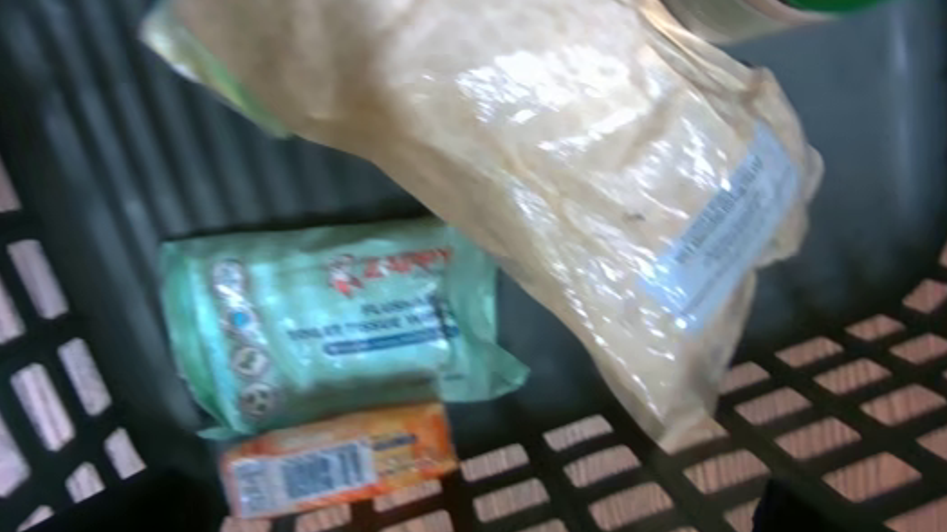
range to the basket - 7.9 in
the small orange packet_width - 1.1 in
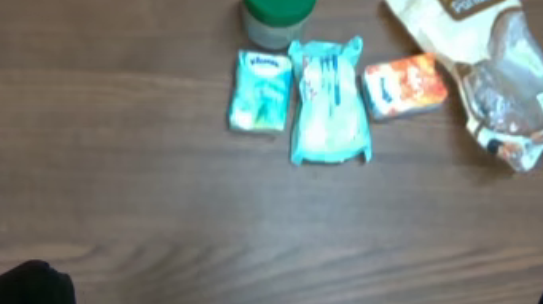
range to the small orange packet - 19.7 in
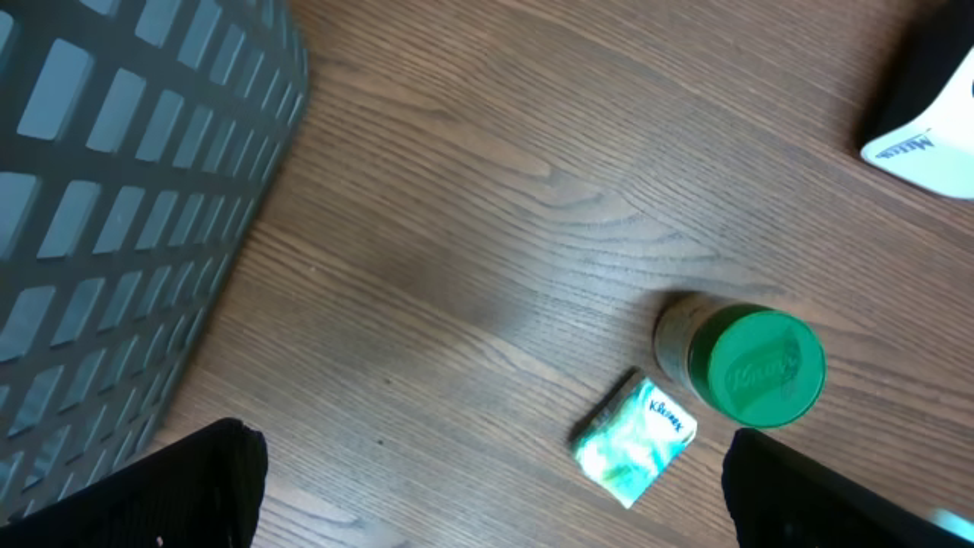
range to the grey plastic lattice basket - 6.3 in
